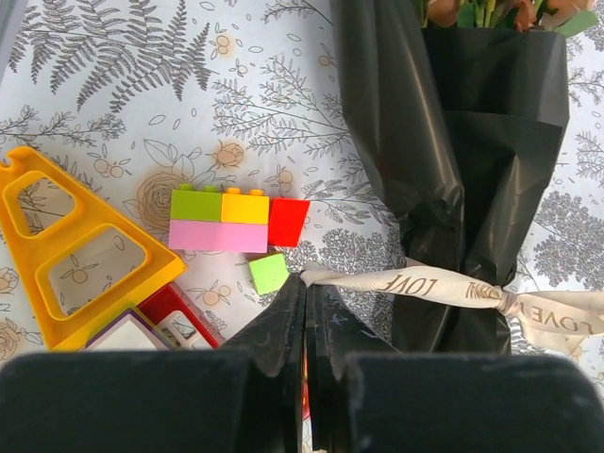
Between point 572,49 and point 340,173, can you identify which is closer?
point 340,173

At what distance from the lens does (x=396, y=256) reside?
1.099ft

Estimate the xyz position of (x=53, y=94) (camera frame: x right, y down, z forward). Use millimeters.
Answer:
(-166, -88, 276)

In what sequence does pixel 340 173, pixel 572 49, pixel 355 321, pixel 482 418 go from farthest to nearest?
pixel 572 49 > pixel 340 173 > pixel 355 321 > pixel 482 418

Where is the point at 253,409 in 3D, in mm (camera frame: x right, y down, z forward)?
(-5, 18, 40)

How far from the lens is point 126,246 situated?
286 mm

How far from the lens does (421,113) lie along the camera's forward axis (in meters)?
0.234

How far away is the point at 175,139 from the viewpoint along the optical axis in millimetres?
294

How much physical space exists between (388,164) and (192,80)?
154mm

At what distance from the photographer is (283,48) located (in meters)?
0.312

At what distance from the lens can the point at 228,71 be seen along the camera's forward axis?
11.90 inches

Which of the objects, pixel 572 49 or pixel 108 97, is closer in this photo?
pixel 108 97

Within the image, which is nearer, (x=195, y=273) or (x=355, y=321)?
(x=355, y=321)

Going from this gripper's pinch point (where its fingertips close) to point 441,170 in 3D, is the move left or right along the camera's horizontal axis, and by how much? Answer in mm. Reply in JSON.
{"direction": "right", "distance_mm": 80}

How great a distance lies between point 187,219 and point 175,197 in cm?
1.6

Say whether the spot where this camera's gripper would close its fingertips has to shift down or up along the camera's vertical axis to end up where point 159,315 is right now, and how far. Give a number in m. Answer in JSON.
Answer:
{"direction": "down", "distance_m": 0.038}

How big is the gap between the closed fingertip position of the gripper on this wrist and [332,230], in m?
0.174

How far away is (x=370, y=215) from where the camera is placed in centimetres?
32.9

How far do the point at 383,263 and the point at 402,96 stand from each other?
0.145 m

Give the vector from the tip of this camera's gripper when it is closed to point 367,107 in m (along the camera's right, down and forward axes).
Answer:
(0.037, -0.095, 0.103)

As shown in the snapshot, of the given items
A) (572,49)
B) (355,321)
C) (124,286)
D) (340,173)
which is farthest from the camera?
(572,49)

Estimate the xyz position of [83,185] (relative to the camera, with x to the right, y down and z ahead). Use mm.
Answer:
(-140, -26, 264)

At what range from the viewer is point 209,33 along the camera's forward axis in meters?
0.299

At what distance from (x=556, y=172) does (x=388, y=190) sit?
216 mm

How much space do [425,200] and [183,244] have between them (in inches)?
6.19

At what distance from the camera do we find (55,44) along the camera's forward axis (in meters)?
0.276

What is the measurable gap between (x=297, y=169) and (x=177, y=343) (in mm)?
152
